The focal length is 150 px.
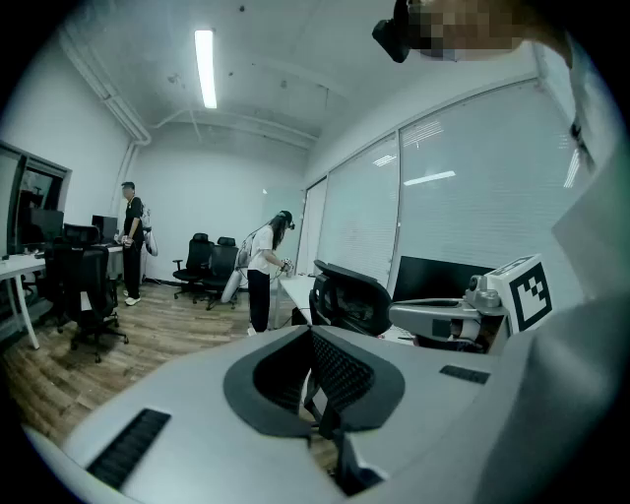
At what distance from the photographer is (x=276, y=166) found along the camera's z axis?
115.25 inches

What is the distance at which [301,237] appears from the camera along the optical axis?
3062mm

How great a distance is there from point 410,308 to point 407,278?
0.815 m

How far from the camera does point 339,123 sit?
2028 mm

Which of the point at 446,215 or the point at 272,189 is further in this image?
the point at 272,189

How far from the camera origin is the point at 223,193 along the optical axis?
2.585 metres

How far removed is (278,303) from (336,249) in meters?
1.052

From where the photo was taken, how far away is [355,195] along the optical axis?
5.211 feet

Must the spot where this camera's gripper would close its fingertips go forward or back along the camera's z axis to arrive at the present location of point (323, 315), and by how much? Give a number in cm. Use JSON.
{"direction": "forward", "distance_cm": 33.4}

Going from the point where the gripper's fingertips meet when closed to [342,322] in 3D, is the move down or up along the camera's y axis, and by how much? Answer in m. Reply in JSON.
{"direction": "down", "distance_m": 0.149}

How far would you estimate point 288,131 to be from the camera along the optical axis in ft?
8.628

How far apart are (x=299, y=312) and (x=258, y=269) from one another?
928 mm

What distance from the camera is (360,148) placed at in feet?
4.908

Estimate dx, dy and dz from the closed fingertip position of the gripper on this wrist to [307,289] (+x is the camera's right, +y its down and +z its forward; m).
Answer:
(-0.061, 0.326, 1.376)

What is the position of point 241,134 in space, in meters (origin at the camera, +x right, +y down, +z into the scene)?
(-1.538, -2.569, 2.529)

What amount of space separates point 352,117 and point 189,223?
3382 mm

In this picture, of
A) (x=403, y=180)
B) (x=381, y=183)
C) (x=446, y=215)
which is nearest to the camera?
(x=446, y=215)

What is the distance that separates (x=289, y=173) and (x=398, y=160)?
100.13 inches

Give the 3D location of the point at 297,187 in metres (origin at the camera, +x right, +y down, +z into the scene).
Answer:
(-0.337, -1.467, 3.162)

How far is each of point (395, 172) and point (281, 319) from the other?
7.930ft

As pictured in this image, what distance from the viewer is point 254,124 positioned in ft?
7.780

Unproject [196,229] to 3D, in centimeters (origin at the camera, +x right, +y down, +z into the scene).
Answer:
(-226.9, -44.8, 245.1)

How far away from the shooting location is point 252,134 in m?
2.602

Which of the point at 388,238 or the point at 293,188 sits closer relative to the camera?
the point at 388,238

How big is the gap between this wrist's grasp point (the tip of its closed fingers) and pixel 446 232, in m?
1.069

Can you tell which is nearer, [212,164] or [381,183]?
[381,183]

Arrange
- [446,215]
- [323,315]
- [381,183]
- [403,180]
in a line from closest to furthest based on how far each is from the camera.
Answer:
[323,315] → [446,215] → [403,180] → [381,183]
